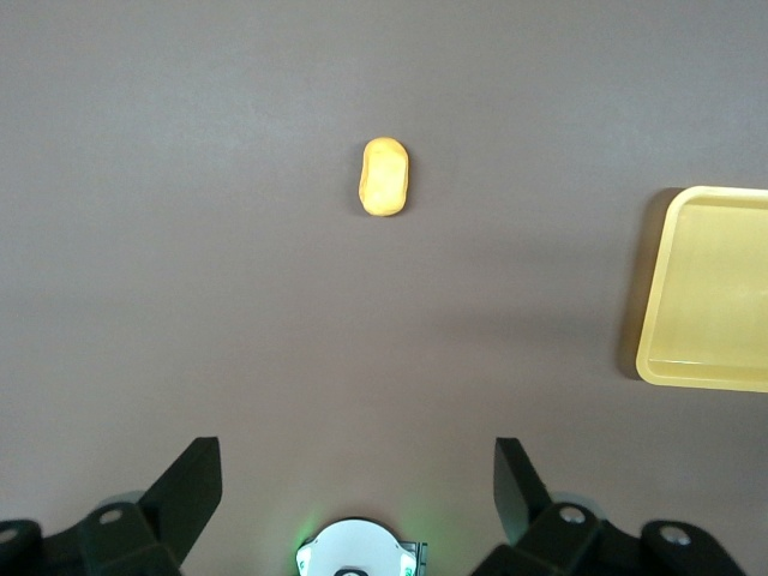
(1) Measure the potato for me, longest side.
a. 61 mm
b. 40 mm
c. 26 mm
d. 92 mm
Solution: d
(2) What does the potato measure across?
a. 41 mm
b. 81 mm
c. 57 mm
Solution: c
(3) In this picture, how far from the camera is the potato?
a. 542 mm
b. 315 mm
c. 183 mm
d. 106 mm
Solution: a
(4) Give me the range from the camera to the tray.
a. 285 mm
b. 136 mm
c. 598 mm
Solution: c
